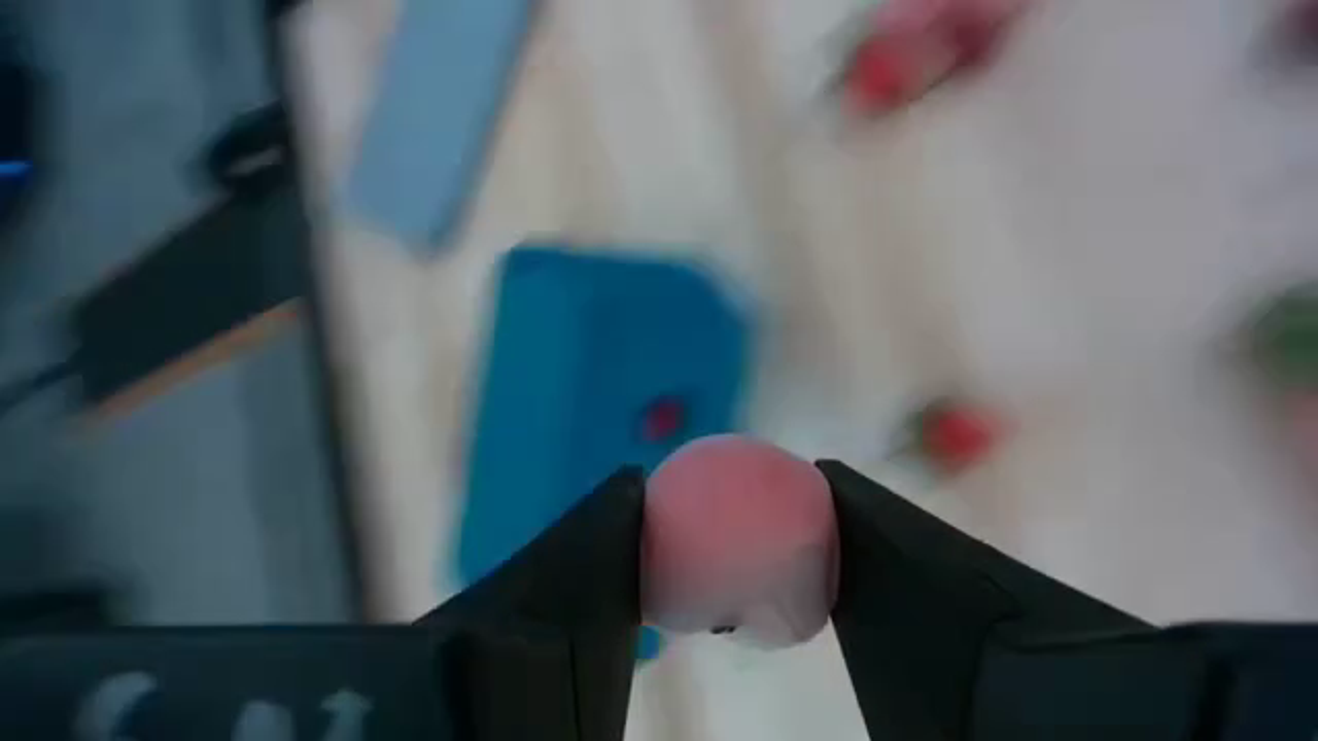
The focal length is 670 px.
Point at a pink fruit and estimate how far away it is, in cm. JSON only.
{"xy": [736, 540], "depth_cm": 8.9}
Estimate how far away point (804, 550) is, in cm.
9.1
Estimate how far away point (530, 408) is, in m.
0.37
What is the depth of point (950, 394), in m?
0.30
